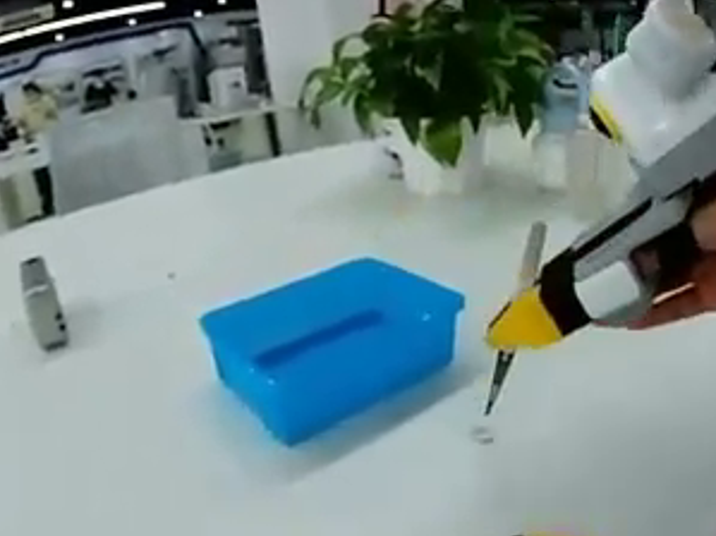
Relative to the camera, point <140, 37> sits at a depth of 456 cm.
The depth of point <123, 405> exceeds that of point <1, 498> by 10 cm.
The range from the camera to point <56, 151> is 140 cm.
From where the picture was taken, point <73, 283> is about 59 cm away.
